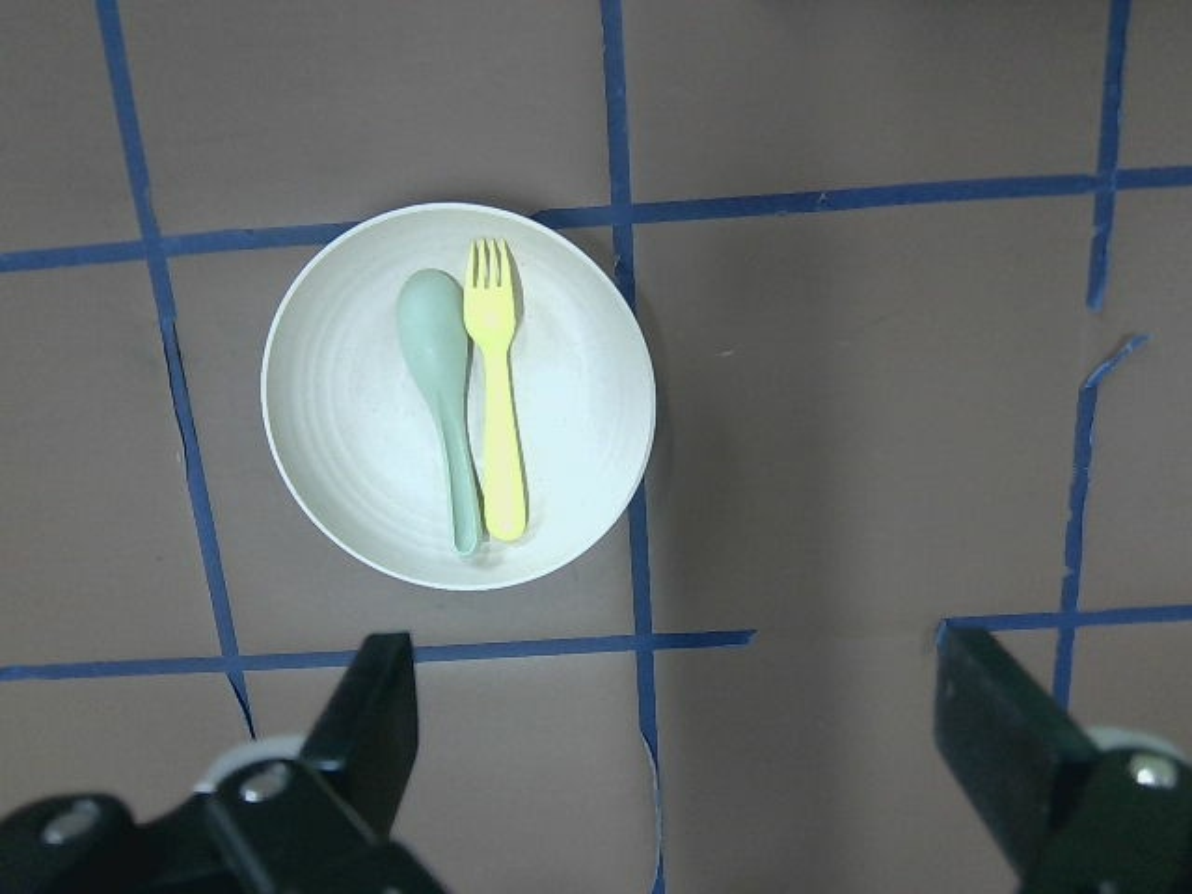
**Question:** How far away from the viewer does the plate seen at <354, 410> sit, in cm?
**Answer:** 46.0cm

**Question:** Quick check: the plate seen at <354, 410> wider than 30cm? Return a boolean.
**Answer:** false

